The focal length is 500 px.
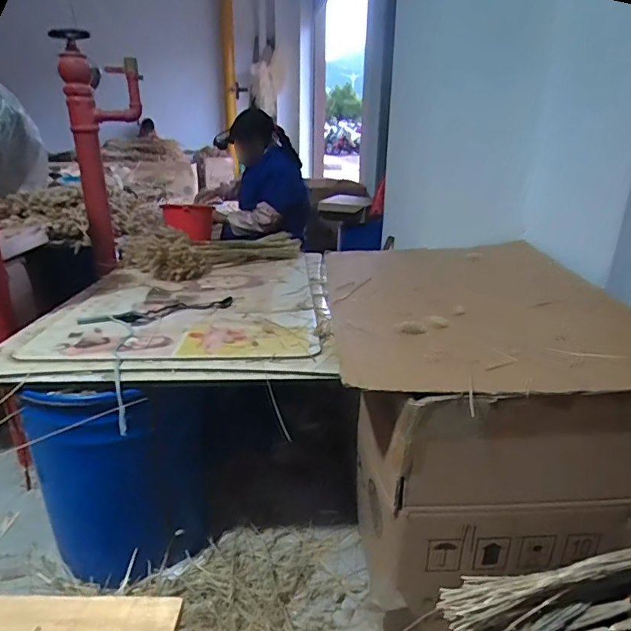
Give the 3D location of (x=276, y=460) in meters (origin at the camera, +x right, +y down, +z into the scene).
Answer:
(-0.113, 0.421, 1.427)

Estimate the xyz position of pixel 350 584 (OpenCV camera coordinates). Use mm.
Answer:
(76, 580, 1049)

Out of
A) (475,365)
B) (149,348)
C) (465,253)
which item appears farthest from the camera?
(465,253)

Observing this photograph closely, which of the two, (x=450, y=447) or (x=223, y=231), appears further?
(x=223, y=231)

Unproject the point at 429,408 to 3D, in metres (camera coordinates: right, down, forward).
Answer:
(0.157, 0.129, 0.682)

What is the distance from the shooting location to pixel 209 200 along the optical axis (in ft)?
9.335

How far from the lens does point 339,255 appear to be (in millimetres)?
1321

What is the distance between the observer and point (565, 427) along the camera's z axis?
2.348 feet

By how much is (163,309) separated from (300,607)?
0.748 meters

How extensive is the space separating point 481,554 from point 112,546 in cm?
72.7

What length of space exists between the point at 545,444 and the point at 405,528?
0.247 m

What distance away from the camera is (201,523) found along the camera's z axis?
1133mm

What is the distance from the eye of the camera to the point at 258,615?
0.946 meters

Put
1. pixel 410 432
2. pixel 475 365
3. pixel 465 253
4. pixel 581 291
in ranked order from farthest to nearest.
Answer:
pixel 465 253, pixel 581 291, pixel 475 365, pixel 410 432

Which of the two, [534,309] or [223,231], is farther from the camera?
[223,231]

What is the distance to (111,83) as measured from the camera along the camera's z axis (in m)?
1.682

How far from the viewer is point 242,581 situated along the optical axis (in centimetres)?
103.2

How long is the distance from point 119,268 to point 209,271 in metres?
0.347

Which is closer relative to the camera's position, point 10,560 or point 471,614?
point 471,614

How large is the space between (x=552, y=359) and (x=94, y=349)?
84.2 cm

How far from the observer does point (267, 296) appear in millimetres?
1379

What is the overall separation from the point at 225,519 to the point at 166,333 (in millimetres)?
473

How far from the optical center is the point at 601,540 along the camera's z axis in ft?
2.581
